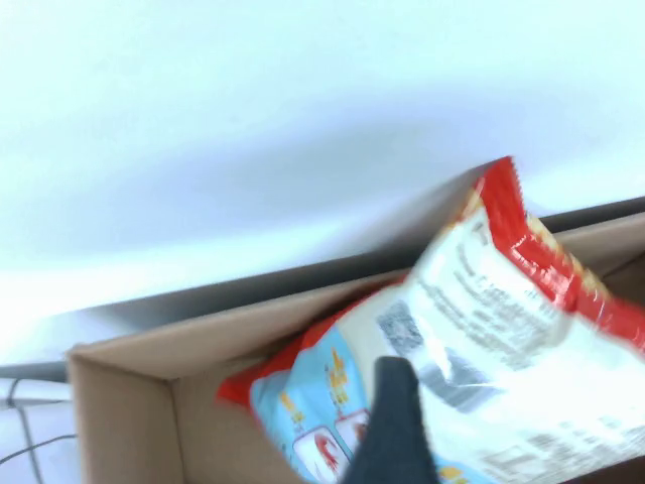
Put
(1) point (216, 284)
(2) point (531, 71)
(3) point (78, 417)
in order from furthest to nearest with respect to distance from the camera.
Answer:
1. (1) point (216, 284)
2. (3) point (78, 417)
3. (2) point (531, 71)

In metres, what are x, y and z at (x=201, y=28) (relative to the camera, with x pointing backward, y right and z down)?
(-0.145, -0.028, -0.053)

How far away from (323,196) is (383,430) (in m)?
0.166

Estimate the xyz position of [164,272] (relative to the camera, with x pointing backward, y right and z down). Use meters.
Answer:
(-0.293, -0.074, 0.011)

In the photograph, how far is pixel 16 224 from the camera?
8.62 inches

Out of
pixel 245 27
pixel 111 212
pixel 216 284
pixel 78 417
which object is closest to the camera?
pixel 245 27

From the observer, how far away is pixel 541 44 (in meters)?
0.177

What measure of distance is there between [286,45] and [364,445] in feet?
0.359

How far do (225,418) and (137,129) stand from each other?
0.861ft

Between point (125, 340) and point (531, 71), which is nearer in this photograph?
point (531, 71)

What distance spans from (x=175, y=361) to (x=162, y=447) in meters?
0.052

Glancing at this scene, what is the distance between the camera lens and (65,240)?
0.239 meters

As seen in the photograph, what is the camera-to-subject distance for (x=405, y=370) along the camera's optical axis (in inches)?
3.98

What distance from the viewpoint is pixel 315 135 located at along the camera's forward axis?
199 millimetres

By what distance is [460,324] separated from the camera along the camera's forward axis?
9.75 inches

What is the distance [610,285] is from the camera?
38.2cm

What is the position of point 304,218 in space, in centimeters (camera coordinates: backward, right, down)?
(-26.1, -0.6, -1.4)

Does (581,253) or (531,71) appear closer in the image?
(531,71)

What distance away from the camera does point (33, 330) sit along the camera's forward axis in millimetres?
338

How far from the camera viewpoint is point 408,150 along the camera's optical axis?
22.1cm

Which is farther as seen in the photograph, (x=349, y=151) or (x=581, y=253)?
(x=581, y=253)

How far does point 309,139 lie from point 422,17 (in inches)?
2.28
